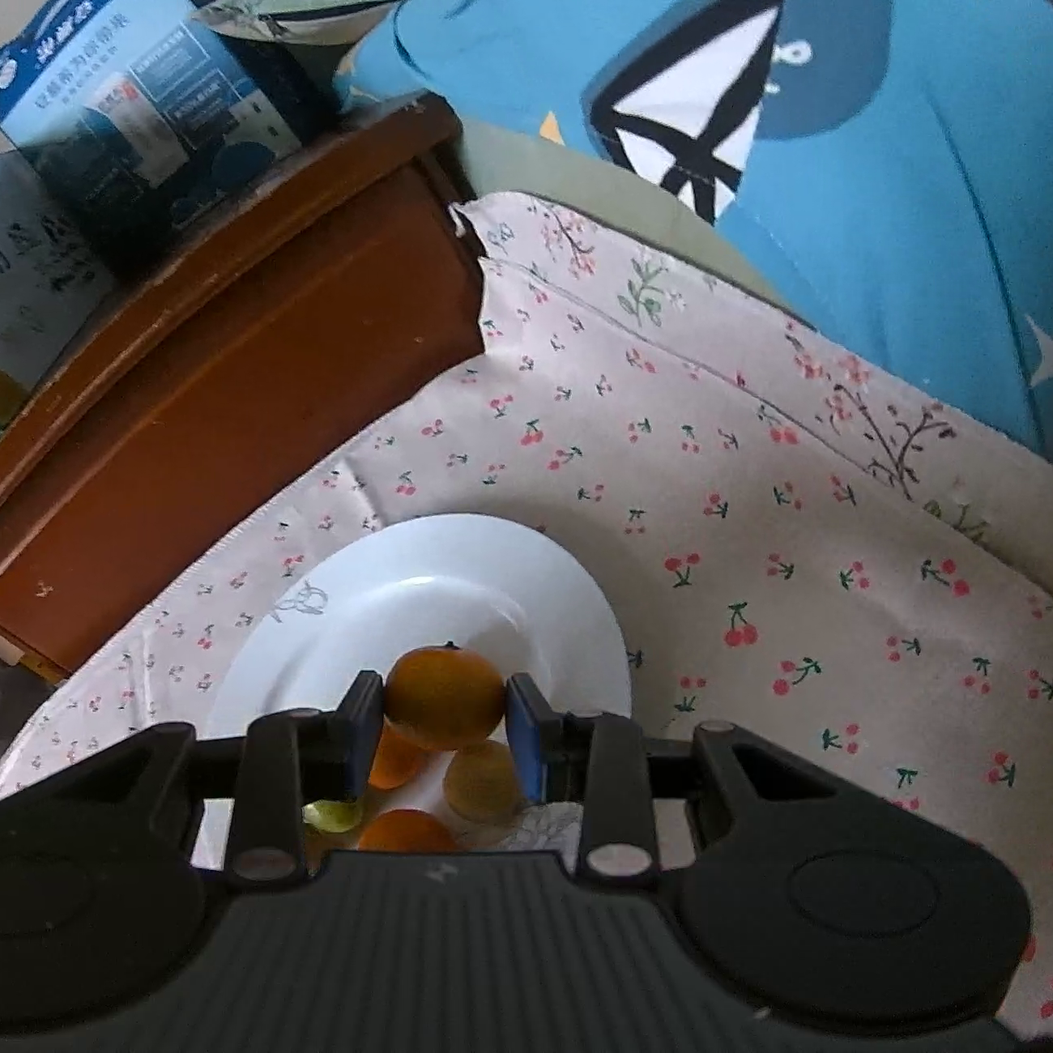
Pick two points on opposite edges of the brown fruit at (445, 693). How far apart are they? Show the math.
Actual size ~ 2.5 cm
Edge pixels: (445, 645), (445, 750)
Size in the image = 750 - 645 = 105 px
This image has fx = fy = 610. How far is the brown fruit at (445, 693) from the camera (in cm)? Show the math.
Distance from the camera = focal length * actual size / size in the image = 610 * 2.5 / 105 = 14.5 cm
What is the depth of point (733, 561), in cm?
21.4
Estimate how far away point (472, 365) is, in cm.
36.5
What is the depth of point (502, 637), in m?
0.243
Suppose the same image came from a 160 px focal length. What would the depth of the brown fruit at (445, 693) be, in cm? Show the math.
Distance from the camera = focal length * actual size / size in the image = 160 * 2.5 / 105 = 3.8 cm
